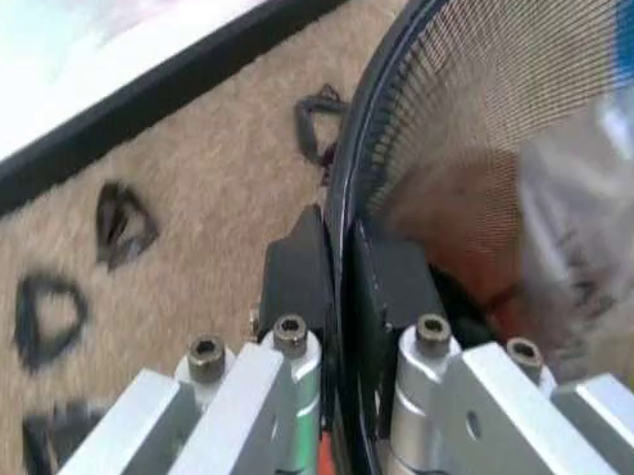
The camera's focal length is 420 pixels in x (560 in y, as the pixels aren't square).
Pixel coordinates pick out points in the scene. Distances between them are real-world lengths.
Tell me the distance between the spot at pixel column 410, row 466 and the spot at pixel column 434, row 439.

Approx. 0.9 cm.

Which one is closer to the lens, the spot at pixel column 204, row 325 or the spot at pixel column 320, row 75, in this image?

The spot at pixel column 204, row 325.

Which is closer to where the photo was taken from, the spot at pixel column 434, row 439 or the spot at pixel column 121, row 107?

The spot at pixel column 434, row 439.

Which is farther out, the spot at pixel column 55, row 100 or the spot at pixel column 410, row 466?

The spot at pixel column 55, row 100.

